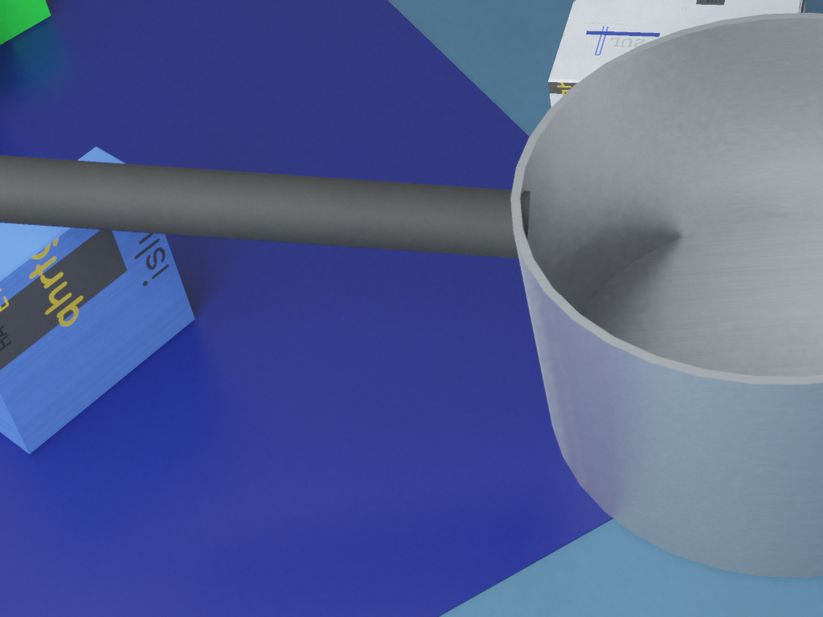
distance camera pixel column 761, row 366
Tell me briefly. Its depth is about 61.8 centimeters.
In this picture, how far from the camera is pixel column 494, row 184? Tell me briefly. That's 71.3 centimeters.
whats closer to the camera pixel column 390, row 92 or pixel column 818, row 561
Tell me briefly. It looks like pixel column 818, row 561 is nearer.
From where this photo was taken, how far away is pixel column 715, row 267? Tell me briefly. 65.5 centimeters from the camera.
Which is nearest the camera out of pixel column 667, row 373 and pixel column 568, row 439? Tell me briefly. Pixel column 667, row 373 is closer.
